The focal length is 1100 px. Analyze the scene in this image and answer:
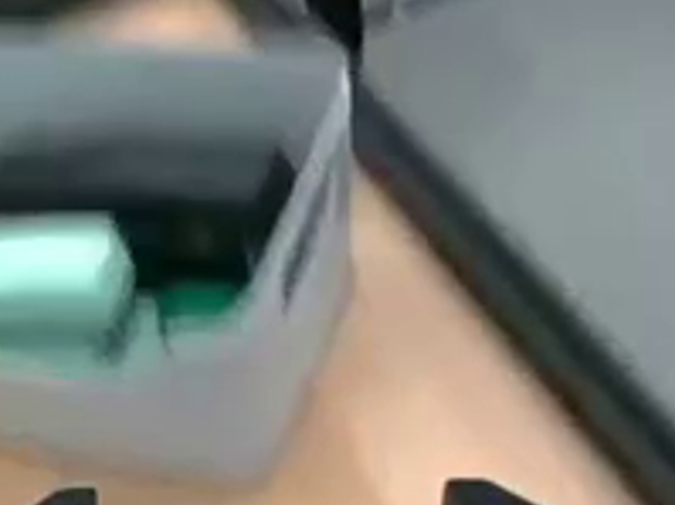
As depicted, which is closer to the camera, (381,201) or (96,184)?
(96,184)

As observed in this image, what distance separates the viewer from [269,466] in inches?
14.39

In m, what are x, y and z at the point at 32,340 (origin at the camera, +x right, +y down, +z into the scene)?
(-0.109, 0.031, 0.381)

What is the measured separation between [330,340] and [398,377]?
3.0cm

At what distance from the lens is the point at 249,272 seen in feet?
1.259

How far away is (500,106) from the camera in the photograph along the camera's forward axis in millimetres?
1813

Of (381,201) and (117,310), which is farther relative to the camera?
(381,201)

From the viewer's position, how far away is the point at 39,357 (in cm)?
38.7

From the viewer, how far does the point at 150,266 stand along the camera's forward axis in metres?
0.394

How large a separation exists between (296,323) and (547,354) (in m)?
0.085

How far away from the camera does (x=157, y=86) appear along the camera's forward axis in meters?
0.406

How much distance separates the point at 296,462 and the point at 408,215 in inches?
4.74

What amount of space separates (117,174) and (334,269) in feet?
0.278

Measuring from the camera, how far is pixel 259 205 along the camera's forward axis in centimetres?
36.8

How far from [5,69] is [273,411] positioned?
18.0 centimetres

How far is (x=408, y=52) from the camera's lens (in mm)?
1954

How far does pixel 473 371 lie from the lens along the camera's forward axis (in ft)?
1.261

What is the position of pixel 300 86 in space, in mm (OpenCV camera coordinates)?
(-14, -57, 386)

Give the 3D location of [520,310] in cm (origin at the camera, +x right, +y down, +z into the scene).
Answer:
(6.0, 2.0, 38.4)

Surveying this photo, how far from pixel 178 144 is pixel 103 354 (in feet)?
0.267
